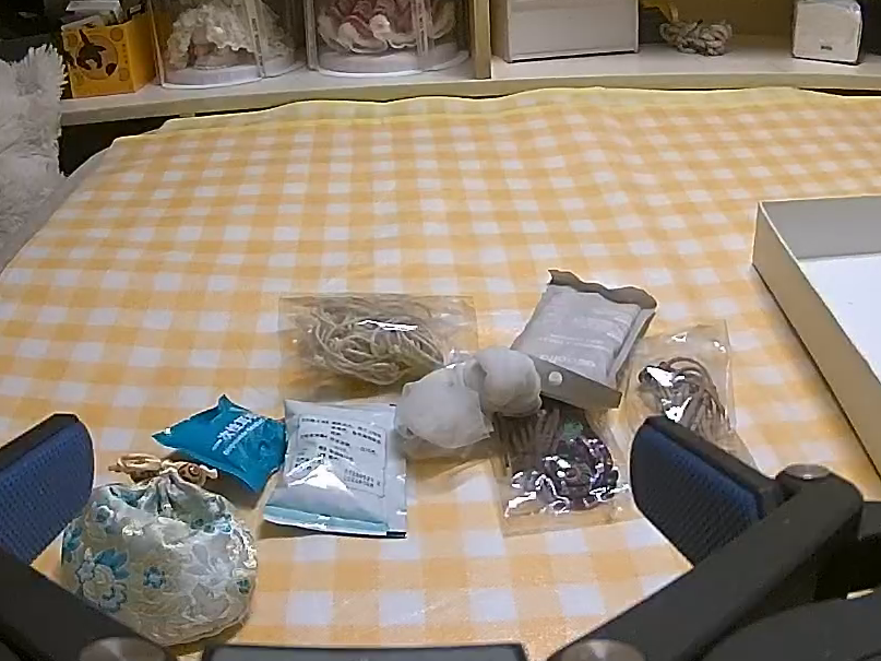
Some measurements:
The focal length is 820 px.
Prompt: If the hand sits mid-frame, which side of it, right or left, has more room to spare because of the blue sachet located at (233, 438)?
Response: Right

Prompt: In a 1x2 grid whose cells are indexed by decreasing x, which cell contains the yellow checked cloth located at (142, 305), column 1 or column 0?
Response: Column 1

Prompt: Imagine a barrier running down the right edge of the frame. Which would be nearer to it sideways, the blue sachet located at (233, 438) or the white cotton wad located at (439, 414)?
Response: The white cotton wad

